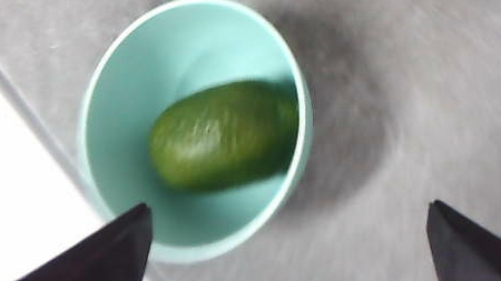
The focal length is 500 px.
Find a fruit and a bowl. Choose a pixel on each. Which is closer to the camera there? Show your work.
Fruit: at (225, 136), depth ≈ 23.2 cm
Bowl: at (120, 83), depth ≈ 26.3 cm
Comparison: 23.2 < 26.3
Closer to the camera: fruit
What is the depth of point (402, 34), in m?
0.258
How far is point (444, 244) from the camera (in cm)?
10.9
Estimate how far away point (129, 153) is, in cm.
26.8
